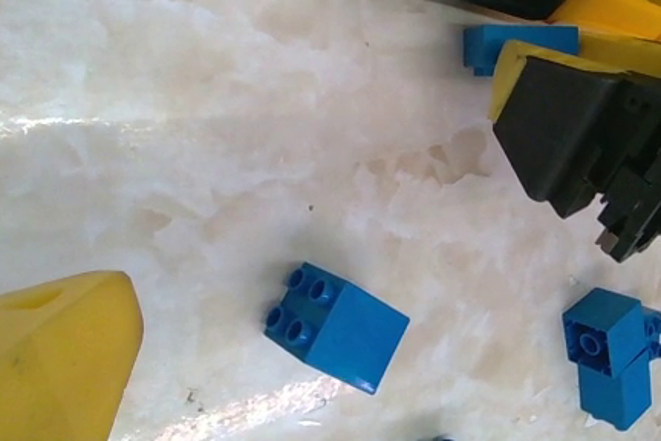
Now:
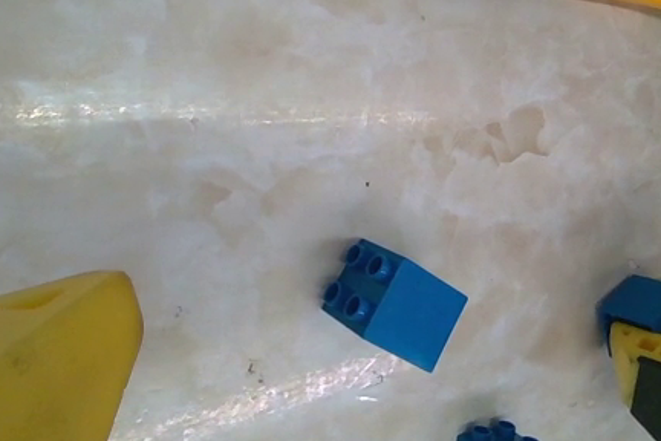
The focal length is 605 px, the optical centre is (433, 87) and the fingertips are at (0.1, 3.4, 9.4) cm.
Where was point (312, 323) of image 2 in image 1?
[254, 349]
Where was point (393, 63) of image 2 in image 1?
[338, 88]
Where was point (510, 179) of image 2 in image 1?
[453, 200]
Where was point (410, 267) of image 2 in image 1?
[353, 290]
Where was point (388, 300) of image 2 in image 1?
[330, 324]
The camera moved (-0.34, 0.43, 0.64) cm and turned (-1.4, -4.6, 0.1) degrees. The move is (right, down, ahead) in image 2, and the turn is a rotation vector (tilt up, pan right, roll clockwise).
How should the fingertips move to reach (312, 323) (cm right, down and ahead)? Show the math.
In image 1: (254, 349)
Lens distortion: small
With the camera's turn undone = (254, 349) rotated by (1.4, 4.6, -0.1) degrees = (308, 327)
Shift in x = 308 - 312 = -4 px, too small to triangulate
Estimated depth ≈ 23.3 cm
Right of the camera = (x - centre x) · depth / focal length = (312 - 433) · 23.3 / 605 = -4.7 cm
Down from the camera = (y - centre y) · depth / focal length = (323 - 87) · 23.3 / 605 = 9.1 cm
From the fingertips = (right, down, depth) - fingertips = (-4.7, 9.1, 23.3) - (0.1, 3.4, 9.4) = (-4.8, 5.7, 13.9) cm
Is that point where the fingertips would close? no
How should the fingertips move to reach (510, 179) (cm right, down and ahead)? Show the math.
In image 1: (453, 200)
Lens distortion: small
With the camera's turn undone = (453, 200) rotated by (1.4, 4.6, -0.1) degrees = (502, 185)
Shift in x = 502 - 510 = -8 px, too small to triangulate
Estimated depth ≈ 29.6 cm
Right of the camera = (x - centre x) · depth / focal length = (510 - 433) · 29.6 / 605 = 3.8 cm
Down from the camera = (y - centre y) · depth / focal length = (179 - 87) · 29.6 / 605 = 4.5 cm
From the fingertips = (right, down, depth) - fingertips = (3.8, 4.5, 29.6) - (0.1, 3.4, 9.4) = (3.7, 1.1, 20.2) cm
Is that point where the fingertips would close? no
